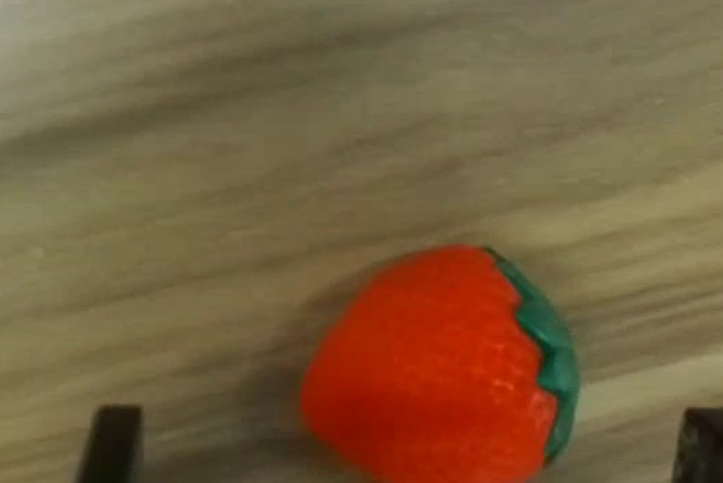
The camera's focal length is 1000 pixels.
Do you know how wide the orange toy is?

4.4 centimeters.

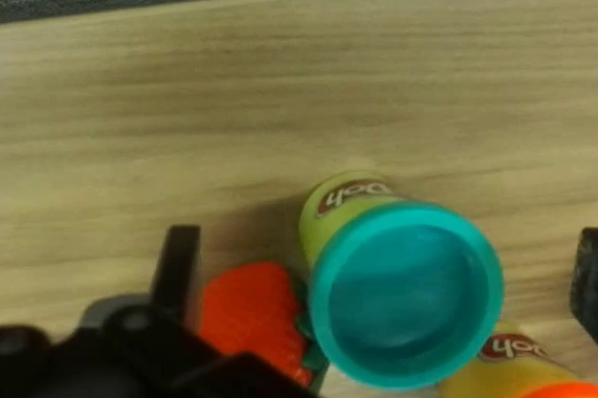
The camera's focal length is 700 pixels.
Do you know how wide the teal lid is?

5.0 centimeters.

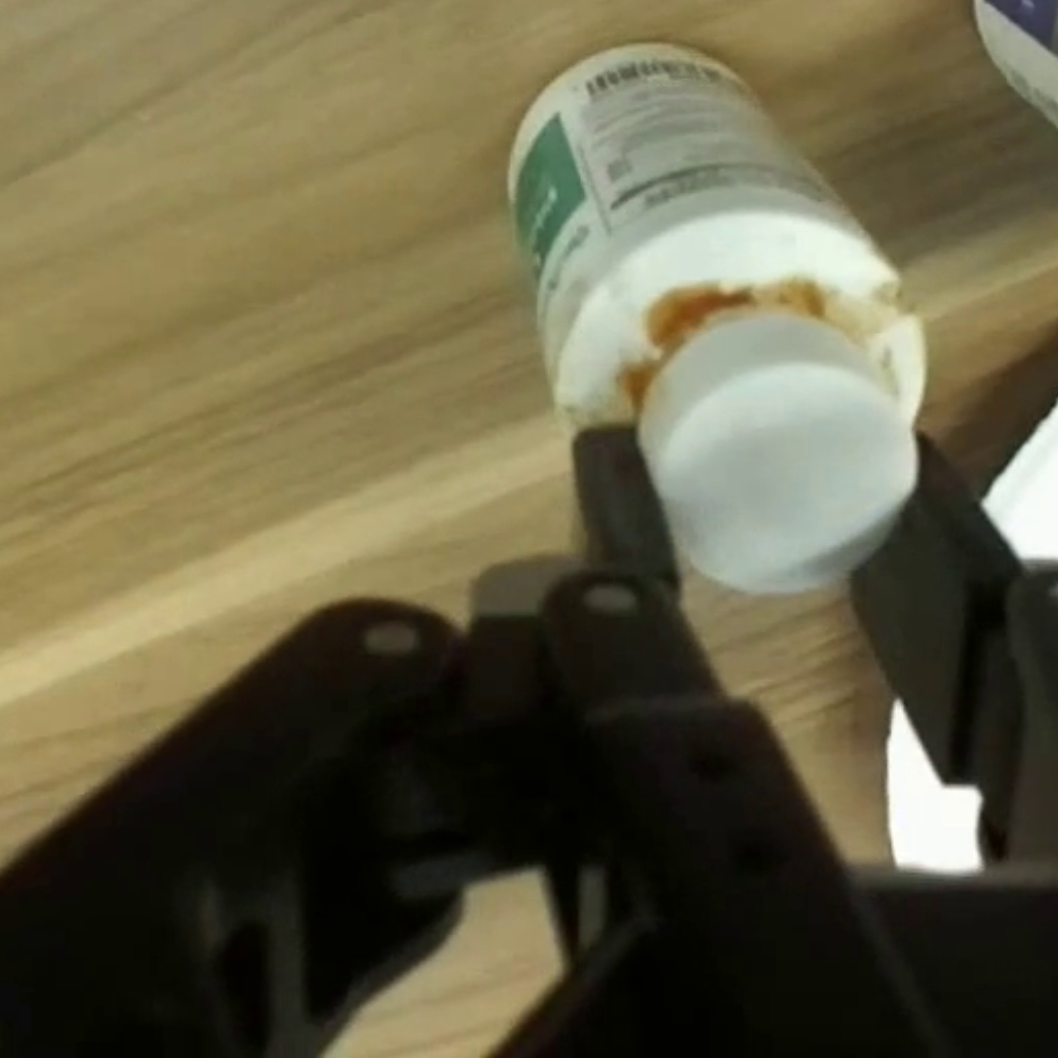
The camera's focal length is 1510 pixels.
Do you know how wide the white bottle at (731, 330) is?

3.9 centimeters.

